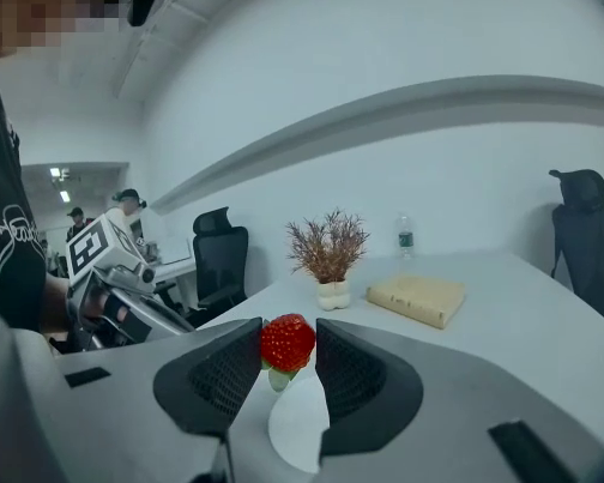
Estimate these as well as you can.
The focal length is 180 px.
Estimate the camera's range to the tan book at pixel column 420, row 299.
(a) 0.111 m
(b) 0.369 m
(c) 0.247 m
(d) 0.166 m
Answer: (b)
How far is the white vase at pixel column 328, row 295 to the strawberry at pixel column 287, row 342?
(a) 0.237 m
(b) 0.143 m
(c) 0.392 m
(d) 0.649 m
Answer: (c)
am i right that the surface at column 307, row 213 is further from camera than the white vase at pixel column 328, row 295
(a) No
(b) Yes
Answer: (b)
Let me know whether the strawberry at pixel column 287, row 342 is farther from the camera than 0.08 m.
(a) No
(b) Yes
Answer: (b)
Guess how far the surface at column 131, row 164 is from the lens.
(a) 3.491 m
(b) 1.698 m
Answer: (b)
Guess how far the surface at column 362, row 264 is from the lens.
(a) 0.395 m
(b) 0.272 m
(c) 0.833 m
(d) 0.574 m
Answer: (c)
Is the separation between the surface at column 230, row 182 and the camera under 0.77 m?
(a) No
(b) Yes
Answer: (a)
